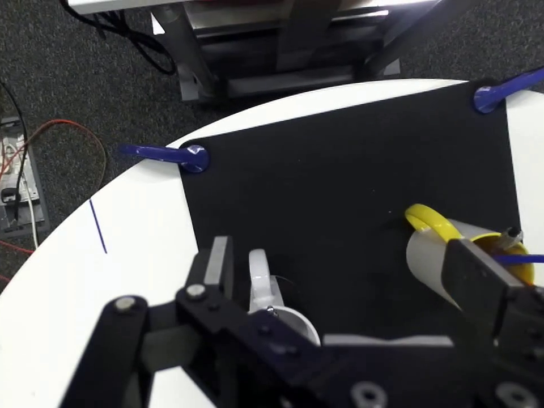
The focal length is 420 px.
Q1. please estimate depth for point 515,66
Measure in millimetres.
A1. 1218 millimetres

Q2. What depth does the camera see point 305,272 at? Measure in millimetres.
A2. 468 millimetres

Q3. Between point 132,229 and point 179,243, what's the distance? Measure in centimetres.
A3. 5.3 centimetres

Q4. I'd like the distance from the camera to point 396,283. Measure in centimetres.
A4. 47.6 centimetres

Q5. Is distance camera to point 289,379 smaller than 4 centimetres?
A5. nope

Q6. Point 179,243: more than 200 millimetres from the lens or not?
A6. yep

